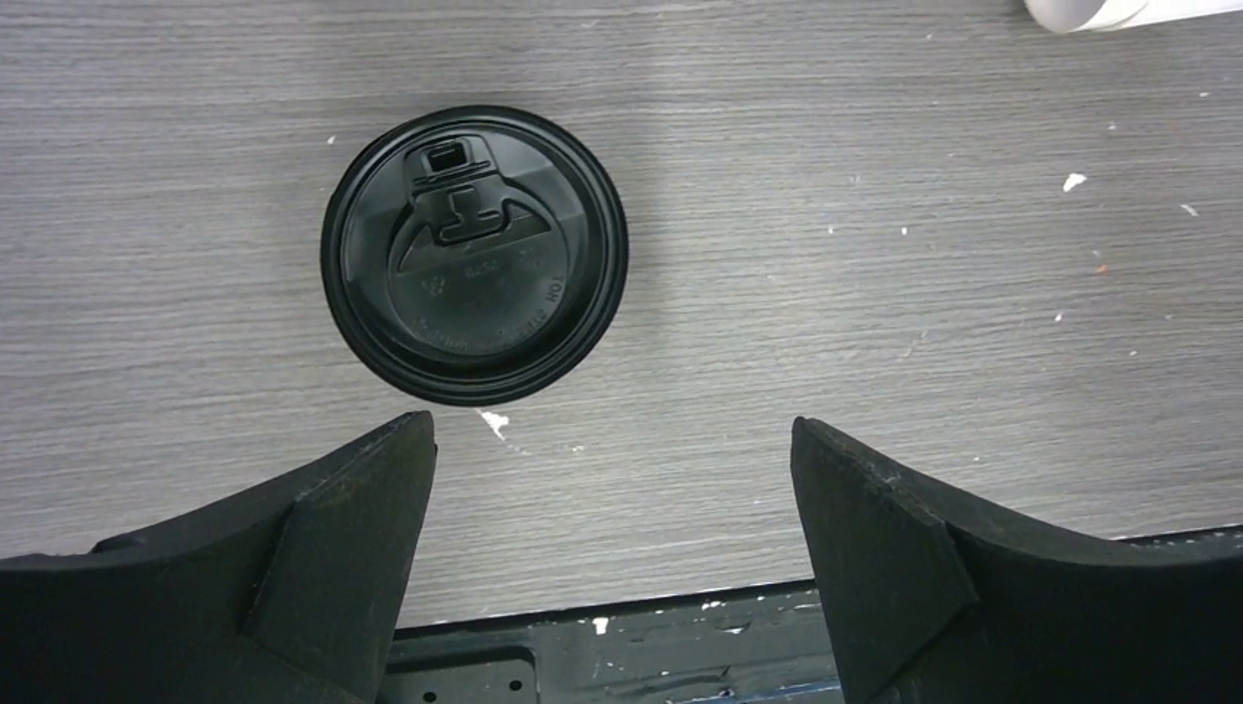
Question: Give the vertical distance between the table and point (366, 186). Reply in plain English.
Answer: Relative to the table, the height of point (366, 186) is 6.5 cm.

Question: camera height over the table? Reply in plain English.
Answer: The camera is 26.2 cm above the table.

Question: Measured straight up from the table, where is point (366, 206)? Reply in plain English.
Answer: Point (366, 206) is 6.5 cm above the table.

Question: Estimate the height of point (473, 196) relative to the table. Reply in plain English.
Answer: Relative to the table, the height of point (473, 196) is 5.9 cm.

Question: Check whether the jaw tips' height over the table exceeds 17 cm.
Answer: No

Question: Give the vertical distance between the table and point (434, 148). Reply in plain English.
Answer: Point (434, 148) is 6.2 cm above the table.

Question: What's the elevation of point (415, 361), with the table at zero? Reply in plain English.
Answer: Measured up from the table, point (415, 361) is at 6.3 cm.

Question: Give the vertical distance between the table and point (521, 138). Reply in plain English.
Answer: Measured up from the table, point (521, 138) is at 6.1 cm.

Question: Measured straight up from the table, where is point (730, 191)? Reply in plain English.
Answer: Relative to the table, the height of point (730, 191) is 0.0 cm.

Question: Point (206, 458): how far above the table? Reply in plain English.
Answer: Point (206, 458) is 0.0 cm above the table.

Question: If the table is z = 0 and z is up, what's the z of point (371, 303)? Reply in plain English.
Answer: Relative to the table, the height of point (371, 303) is 6.5 cm.

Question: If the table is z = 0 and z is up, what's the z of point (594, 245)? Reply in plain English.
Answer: Measured up from the table, point (594, 245) is at 5.6 cm.

